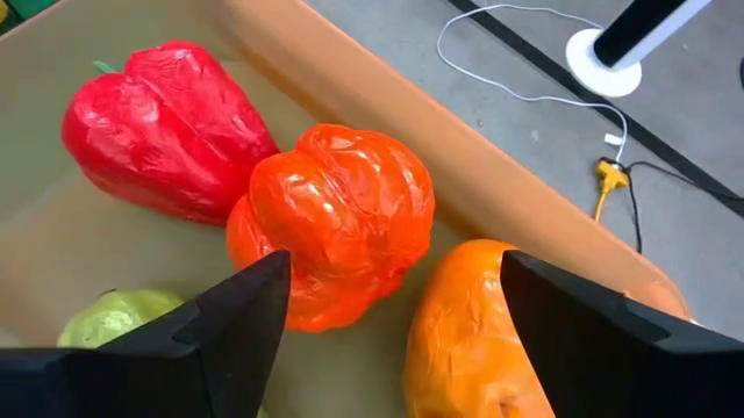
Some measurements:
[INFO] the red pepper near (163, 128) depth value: 0.132m
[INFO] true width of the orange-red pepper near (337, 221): 0.058m
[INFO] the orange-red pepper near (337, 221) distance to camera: 0.116m
